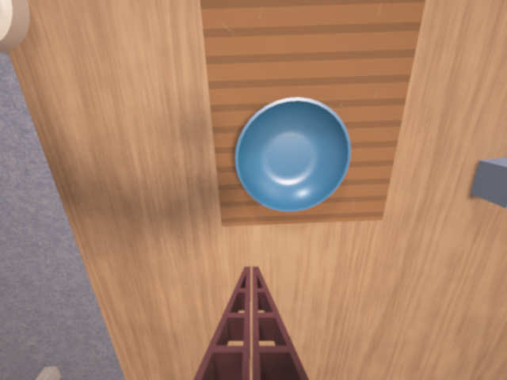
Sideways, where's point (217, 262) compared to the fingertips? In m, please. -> 0.052 m to the left
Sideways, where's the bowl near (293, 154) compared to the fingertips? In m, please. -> 0.052 m to the right
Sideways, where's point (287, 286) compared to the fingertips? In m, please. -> 0.057 m to the right
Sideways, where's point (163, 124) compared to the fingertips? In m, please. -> 0.104 m to the left
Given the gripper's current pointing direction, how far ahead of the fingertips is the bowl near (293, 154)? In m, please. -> approximately 0.192 m
